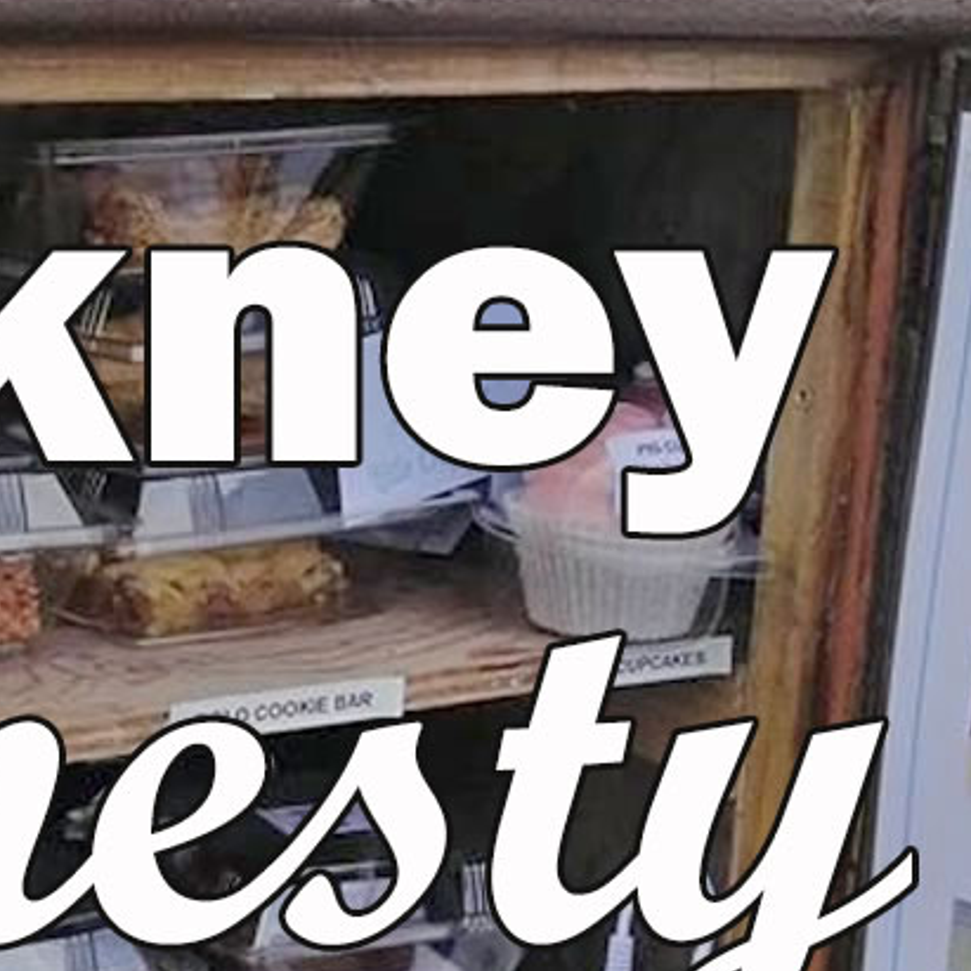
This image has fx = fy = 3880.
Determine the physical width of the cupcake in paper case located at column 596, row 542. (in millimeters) The cupcake in paper case located at column 596, row 542: about 76 mm.
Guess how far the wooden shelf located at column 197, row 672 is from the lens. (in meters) The camera is 1.344 m from the wooden shelf located at column 197, row 672.
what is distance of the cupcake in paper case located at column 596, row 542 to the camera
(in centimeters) Depth: 132.6 cm.
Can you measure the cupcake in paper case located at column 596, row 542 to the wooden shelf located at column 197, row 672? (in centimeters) approx 14.5 cm
